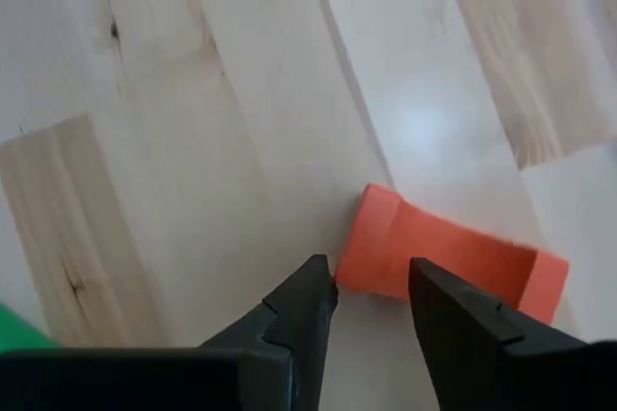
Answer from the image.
Q: From the camera, how far is the orange block located at (359,257)? (in centimetres) Just the number.
A: 11.1
Q: how far should the hand go to the side and up or down to be in front of the orange block located at (359,257)
(in centimetres) Just the number. Positive means left and down.
A: [+0.4, -0.3]
